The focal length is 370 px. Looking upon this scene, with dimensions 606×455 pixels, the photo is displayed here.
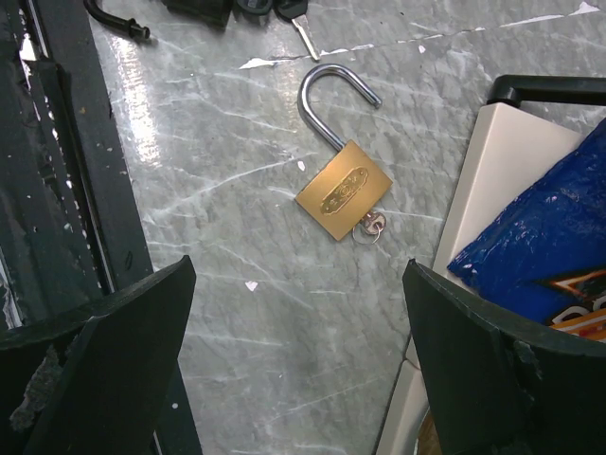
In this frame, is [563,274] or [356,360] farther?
[356,360]

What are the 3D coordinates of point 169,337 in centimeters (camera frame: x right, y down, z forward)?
(-4.7, 3.8, 12.5)

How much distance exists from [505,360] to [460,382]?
0.082 ft

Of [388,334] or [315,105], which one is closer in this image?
[315,105]

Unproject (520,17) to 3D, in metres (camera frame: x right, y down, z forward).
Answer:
(0.185, -0.182, 0.323)

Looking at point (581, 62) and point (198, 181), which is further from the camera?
point (581, 62)

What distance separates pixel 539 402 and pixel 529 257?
10.15 inches

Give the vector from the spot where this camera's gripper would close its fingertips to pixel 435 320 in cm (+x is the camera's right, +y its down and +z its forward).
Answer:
(4.3, 1.0, -3.7)

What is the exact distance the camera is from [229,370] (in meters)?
0.31

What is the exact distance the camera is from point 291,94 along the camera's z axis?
11.77 inches

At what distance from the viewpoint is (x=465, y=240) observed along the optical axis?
0.995 ft

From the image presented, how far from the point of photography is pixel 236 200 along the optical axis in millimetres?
300

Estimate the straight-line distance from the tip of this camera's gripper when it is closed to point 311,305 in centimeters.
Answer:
17.5

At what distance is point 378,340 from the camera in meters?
0.33

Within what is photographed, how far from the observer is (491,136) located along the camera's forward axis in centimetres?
29.9

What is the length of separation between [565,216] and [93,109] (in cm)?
37.4

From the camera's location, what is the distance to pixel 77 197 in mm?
281

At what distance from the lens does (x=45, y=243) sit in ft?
0.91

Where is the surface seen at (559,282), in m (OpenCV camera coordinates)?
(0.191, 0.043, 0.283)

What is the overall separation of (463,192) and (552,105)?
0.13 m

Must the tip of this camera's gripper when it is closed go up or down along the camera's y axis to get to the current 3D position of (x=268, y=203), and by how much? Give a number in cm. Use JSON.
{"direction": "up", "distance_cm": 3.6}

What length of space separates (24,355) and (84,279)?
25.6 centimetres

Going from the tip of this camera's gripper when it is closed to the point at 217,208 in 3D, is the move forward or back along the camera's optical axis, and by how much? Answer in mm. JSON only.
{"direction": "forward", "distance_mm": 149}

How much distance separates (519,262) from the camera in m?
0.28

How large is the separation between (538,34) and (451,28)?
83mm
